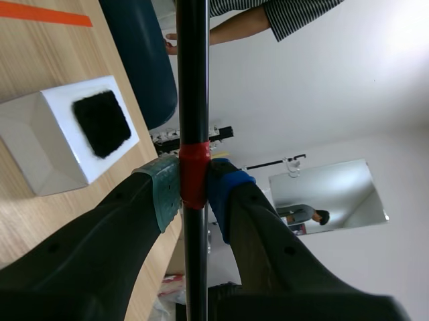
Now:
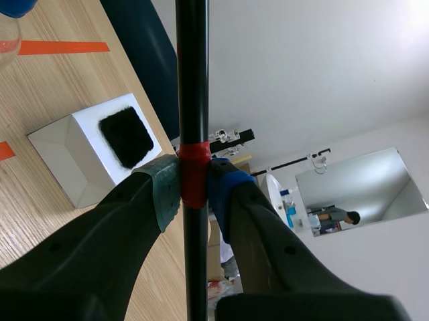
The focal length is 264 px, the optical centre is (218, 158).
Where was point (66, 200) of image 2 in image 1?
[26, 185]
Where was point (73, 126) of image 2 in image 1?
[41, 105]
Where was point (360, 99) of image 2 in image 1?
[339, 110]
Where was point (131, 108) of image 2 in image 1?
[110, 91]
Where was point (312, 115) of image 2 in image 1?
[292, 119]
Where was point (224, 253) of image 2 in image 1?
hidden
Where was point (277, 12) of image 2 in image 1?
hidden
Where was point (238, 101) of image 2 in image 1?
[222, 97]
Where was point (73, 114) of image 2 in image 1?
[43, 91]
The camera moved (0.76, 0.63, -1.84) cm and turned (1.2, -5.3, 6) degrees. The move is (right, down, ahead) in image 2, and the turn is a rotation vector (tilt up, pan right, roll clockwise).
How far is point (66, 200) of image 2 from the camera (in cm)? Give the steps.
Match in image 1: (26, 185)
Lens distortion: small
Corrected for the turn = (26, 185) rotated by (-1.2, 5.3, -6) degrees = (64, 206)
Disparity in y = 206 − 200 = 6 px, too small to triangulate
Depth ≈ 34.9 cm
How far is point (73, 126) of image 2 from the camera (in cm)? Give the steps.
Match in image 1: (41, 105)
Lens distortion: small
Corrected for the turn = (41, 105) rotated by (-1.2, 5.3, -6) degrees = (71, 130)
Disparity in y = 130 − 126 = 4 px, too small to triangulate
Depth ≈ 30.5 cm
